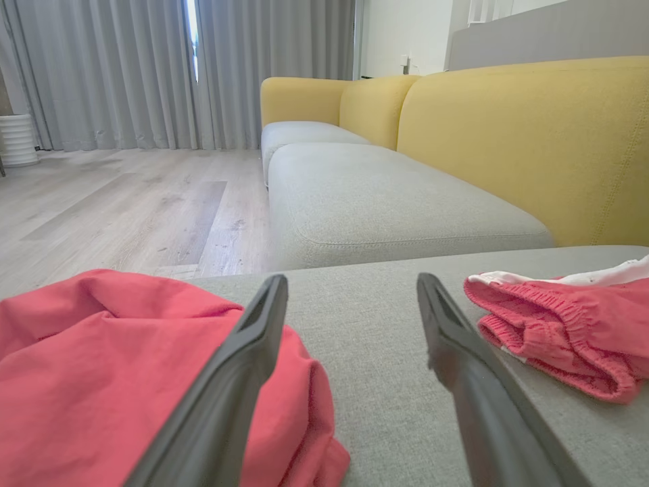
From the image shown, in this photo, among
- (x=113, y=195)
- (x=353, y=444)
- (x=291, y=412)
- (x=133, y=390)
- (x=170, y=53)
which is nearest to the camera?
(x=291, y=412)

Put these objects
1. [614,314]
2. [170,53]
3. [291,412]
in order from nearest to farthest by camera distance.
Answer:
1. [291,412]
2. [614,314]
3. [170,53]

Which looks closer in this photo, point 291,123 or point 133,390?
point 133,390

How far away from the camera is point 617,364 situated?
0.654 ft

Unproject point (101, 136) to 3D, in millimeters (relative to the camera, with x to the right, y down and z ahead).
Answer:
(-2031, -970, 3158)

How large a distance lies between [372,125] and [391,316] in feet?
5.62

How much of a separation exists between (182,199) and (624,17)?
1.91 meters

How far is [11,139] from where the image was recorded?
238.6cm

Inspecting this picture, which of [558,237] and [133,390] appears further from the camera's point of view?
[558,237]

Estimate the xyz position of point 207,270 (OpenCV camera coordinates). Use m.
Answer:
(-0.388, 0.092, 1.128)

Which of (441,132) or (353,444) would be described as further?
(441,132)

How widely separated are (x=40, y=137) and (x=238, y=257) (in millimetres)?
3018

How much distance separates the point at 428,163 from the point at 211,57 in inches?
104.43

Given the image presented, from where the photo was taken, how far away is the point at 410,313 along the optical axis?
0.29 m

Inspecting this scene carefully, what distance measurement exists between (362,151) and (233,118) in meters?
2.40

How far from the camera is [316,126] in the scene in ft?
7.26

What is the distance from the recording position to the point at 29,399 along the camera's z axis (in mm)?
147

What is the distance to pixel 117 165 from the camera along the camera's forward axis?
2.57m

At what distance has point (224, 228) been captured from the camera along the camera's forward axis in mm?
1475

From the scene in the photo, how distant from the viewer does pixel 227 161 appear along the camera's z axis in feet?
9.20

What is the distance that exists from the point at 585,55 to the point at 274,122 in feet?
6.67

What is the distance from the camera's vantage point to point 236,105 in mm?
3246

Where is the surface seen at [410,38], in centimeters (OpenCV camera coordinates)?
(52.8, -125.6, 201.7)
